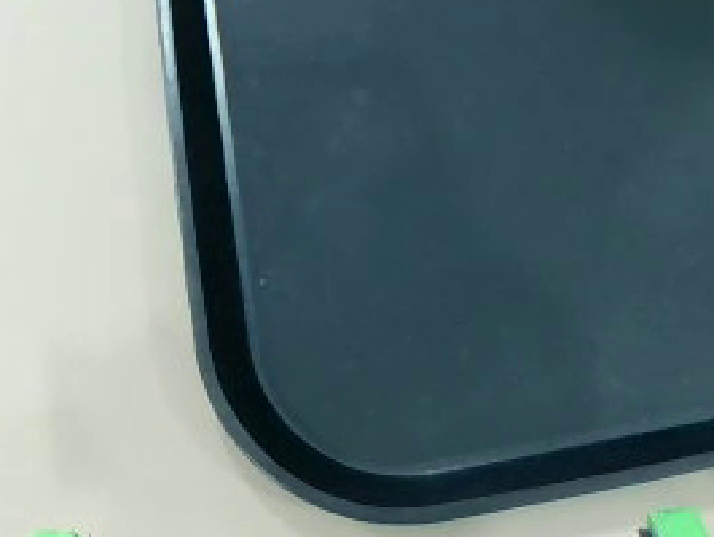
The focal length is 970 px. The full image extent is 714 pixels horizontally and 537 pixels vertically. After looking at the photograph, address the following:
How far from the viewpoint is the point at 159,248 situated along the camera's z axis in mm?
288

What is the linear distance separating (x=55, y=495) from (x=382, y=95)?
0.156 meters

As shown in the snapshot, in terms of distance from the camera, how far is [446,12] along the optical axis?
1.003ft

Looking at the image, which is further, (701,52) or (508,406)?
(701,52)

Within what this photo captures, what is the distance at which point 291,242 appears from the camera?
0.285 meters

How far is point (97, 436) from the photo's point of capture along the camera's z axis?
0.273m

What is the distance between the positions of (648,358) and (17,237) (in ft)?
0.637

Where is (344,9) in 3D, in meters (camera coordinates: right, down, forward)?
(-0.004, -0.083, 0.306)

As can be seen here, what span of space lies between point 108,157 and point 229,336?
0.073 meters

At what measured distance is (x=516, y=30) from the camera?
303 mm

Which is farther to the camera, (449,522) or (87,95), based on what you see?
(87,95)

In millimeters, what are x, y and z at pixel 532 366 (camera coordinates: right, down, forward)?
(50, 28, 275)

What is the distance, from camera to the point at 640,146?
0.960 ft

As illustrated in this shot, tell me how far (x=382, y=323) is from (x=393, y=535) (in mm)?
60

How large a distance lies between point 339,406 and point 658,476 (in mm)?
92

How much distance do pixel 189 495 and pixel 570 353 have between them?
0.117m

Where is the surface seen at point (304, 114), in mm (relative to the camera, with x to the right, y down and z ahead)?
(-16, -47, 296)

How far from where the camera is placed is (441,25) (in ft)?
0.998

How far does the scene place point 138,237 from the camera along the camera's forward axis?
0.950 feet

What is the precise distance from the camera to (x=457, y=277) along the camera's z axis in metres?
0.282

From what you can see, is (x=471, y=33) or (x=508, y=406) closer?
(x=508, y=406)
